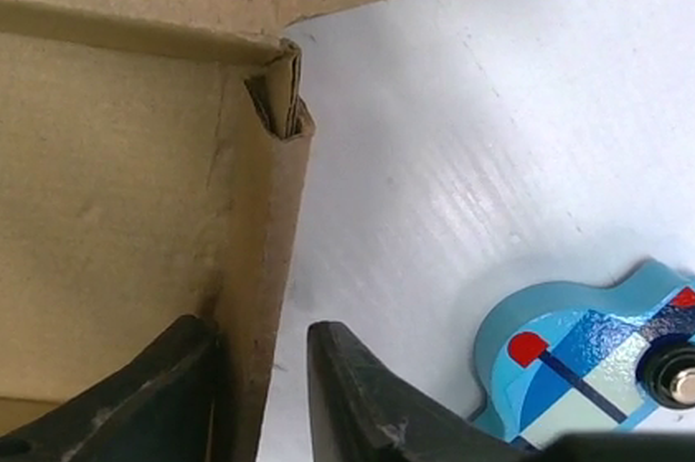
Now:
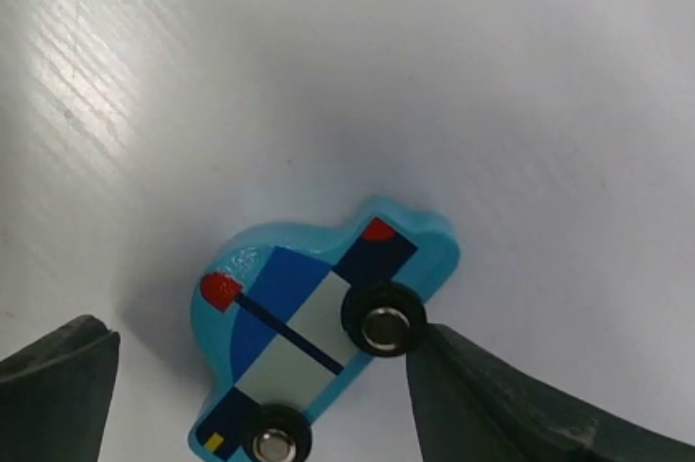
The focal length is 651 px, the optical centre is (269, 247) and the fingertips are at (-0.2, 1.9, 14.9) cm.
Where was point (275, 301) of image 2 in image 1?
[576, 358]
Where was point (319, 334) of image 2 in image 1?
[611, 387]
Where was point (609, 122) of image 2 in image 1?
out of view
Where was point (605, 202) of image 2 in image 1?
out of view
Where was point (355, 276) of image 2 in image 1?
[656, 337]
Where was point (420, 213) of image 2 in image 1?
out of view
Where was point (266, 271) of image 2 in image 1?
[574, 332]
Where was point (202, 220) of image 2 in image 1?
[488, 278]
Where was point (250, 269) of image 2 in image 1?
[557, 330]
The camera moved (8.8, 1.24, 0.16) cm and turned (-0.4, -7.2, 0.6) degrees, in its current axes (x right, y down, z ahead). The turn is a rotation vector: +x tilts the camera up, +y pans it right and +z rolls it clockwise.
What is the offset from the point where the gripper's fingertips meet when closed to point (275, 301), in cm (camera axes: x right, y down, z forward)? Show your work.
Same point in image 1: (576, 358)
Lens distortion: small
Without the rotation = (576, 358) rotated by (0.4, 7.2, -0.6) degrees = (684, 357)
Shift in x = 684 - 275 = 409 px
Pixels from centre = 684 - 269 = 415 px
Depth = (focal length × move right - pixels from centre × move ahead) / shift = (651 × 8.8 - 415 × 0.16) / 409 = (5728.8 - 66.4) / 409 = 5662.4 / 409 = 13.8 cm
Right of the camera = (x - centre x) × depth / focal length = (275 - 269) × 13.8 / 651 = 0.1 cm
Down from the camera = (y - centre y) × depth / focal length = (301 - 247) × 13.8 / 651 = 1.1 cm
Offset = (right, down, depth) - fingertips = (0.1, 1.1, 13.8) - (-0.2, 1.9, 14.9) = (0.3, -0.8, -1.1) cm
Is that point where the fingertips would close? maybe
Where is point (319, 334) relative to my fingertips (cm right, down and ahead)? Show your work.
Same point in image 1: (611, 387)
Lens distortion: small
Without the rotation = (611, 387) rotated by (0.4, 7.2, -0.6) degrees = (724, 389)
Shift in x = 724 - 319 = 405 px
Pixels from centre = 724 - 269 = 455 px
Depth = (focal length × move right - pixels from centre × move ahead) / shift = (651 × 8.8 - 455 × 0.16) / 405 = (5728.8 - 72.8) / 405 = 5656 / 405 = 14.0 cm
Right of the camera = (x - centre x) × depth / focal length = (319 - 269) × 14.0 / 651 = 1.1 cm
Down from the camera = (y - centre y) × depth / focal length = (334 - 247) × 14.0 / 651 = 1.9 cm
Offset = (right, down, depth) - fingertips = (1.1, 1.9, 14.0) - (-0.2, 1.9, 14.9) = (1.3, 0.0, -0.9) cm
Is that point where the fingertips would close? yes
